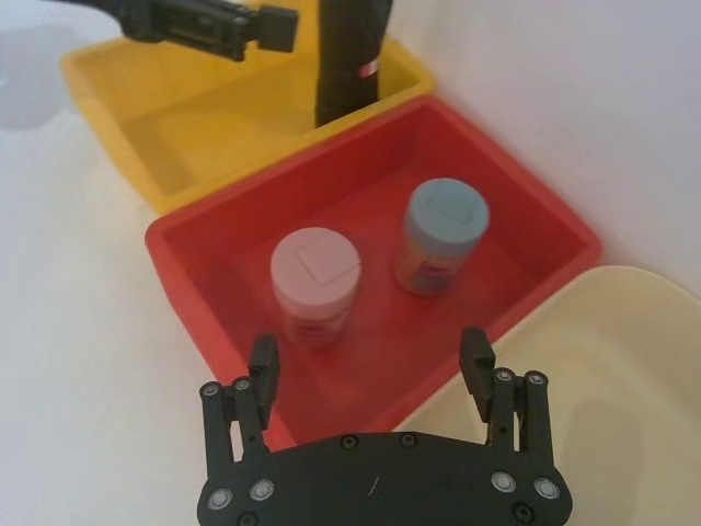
### what is distance of the point at (x=222, y=461) to the camera
I need it in centimetres. Answer in JSON.
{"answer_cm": 12.6}

### Relative to the camera, is the point at (x=464, y=68) farther off than the point at (x=25, y=503)? Answer in JSON.
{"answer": true}

### What depth does the camera see the point at (x=210, y=282) at? I need it in centimetres. Answer in JSON.
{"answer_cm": 31.4}

### Is the point at (x=671, y=116) or is the point at (x=529, y=71) the farther one from the camera? Answer in JSON.
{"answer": "point at (x=529, y=71)"}

### How far is the point at (x=277, y=192) from where the picture was taken? I need it in centimetres. Answer in JSON.
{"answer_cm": 29.8}

